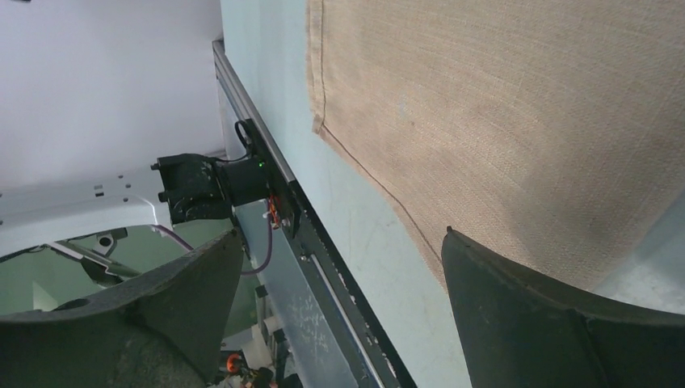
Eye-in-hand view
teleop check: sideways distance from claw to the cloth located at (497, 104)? 6.9 cm right.
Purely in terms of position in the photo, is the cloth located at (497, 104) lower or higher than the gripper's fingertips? Higher.
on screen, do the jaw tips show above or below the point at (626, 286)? Above.
